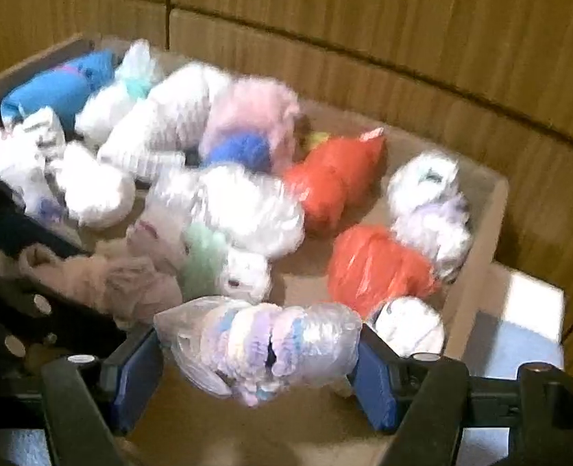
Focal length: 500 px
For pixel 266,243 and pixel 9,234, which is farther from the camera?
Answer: pixel 266,243
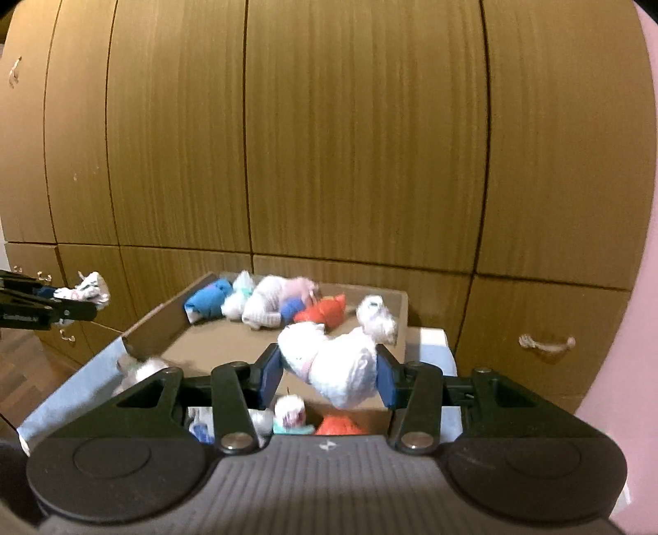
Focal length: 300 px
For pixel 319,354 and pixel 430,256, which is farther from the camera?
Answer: pixel 430,256
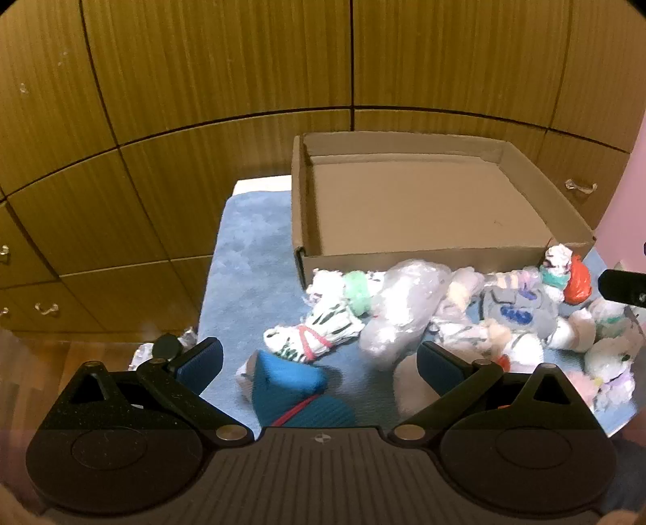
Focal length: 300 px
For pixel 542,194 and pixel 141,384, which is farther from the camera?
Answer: pixel 542,194
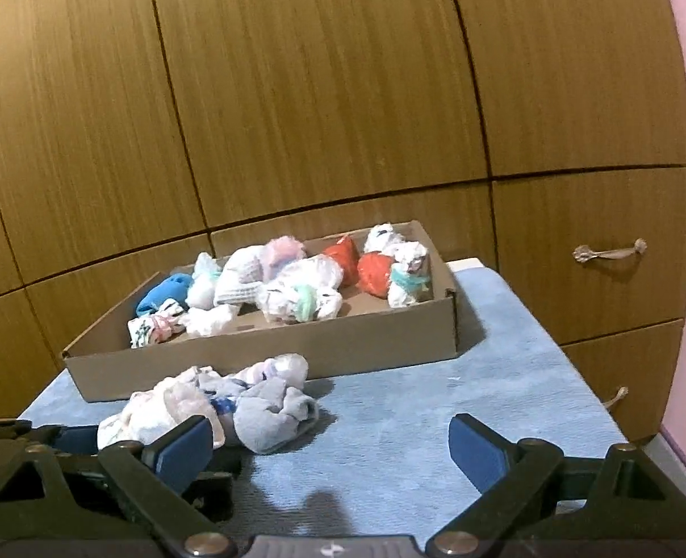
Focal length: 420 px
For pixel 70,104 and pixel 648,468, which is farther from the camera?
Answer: pixel 70,104
